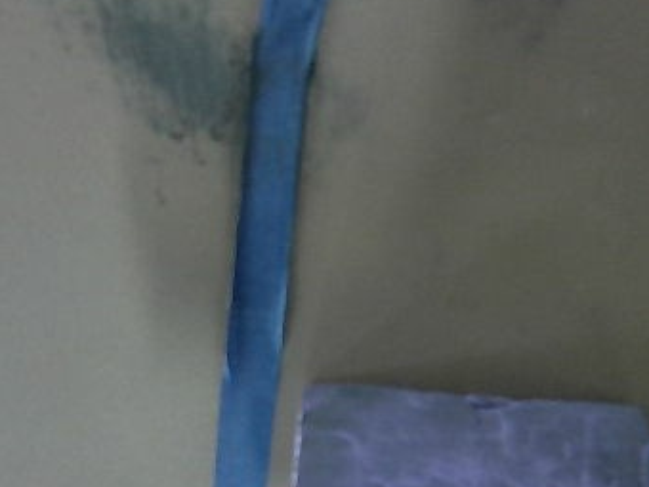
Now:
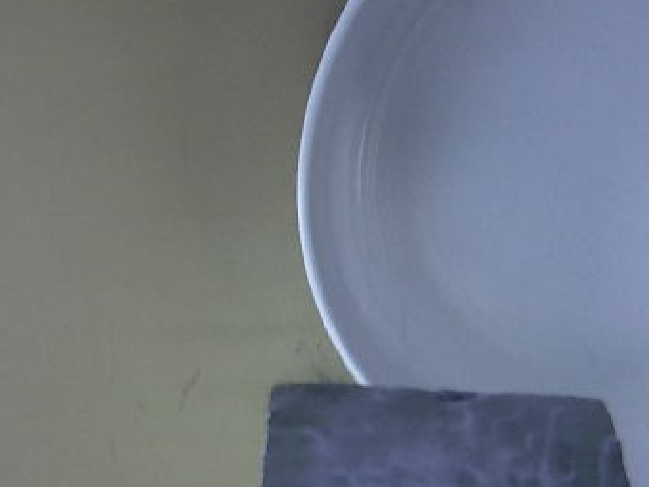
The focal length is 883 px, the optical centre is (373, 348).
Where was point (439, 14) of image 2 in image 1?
out of view
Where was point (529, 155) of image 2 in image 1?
out of view
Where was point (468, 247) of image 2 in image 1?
out of view
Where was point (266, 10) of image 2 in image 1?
out of view
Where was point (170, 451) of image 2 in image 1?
out of view
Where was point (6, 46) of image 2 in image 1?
out of view
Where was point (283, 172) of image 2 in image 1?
out of view
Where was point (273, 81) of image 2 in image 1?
out of view
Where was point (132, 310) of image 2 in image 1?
out of view
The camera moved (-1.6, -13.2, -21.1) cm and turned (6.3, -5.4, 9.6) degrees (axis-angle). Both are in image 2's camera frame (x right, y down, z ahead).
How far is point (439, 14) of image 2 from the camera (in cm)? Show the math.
Same point in image 1: out of view, so can't triangulate
Estimated depth ≈ 24.7 cm
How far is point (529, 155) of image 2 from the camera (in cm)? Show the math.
Same point in image 1: out of view, so can't triangulate
Estimated depth ≈ 26.8 cm
